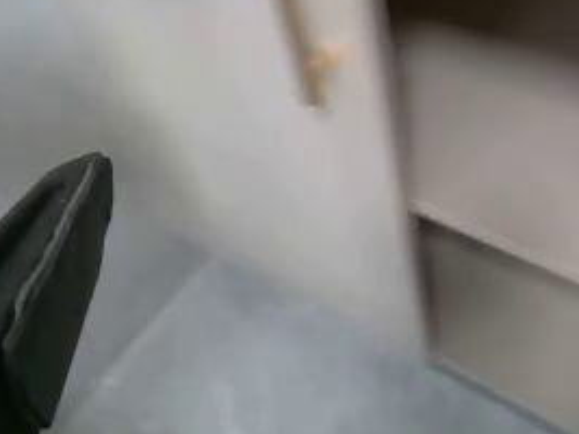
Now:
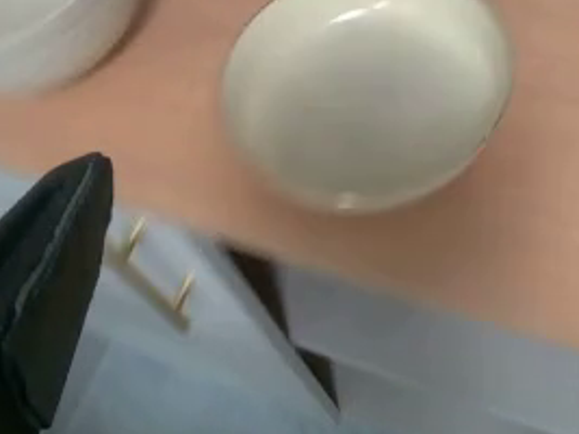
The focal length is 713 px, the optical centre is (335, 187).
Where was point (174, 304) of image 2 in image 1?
[317, 66]
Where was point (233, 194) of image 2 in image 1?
out of view
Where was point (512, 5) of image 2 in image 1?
out of view
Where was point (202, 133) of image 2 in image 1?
out of view
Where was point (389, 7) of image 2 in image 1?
out of view
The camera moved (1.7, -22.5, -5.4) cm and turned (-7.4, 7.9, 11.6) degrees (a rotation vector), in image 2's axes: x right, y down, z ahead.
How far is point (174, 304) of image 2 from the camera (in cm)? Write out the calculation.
Match in image 1: (317, 66)
Lens distortion: small
With the camera's turn undone = (317, 66) rotated by (7.4, -7.9, -11.6) degrees = (181, -17)
Shift in y = -17 − 304 = -321 px
Pixels from centre = -17 − 187 = -204 px
Depth = (focal length × move down − pixels from centre × move ahead) ÷ shift = (713 × (-22.5) − (-204) × (-5.4)) ÷ (-321) = (-16042.5 − 1101.6) ÷ (-321) = -17144.1 ÷ (-321) = 53.4 cm
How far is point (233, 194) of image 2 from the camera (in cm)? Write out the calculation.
Match in image 1: out of view, so can't triangulate
Depth ≈ 34.0 cm
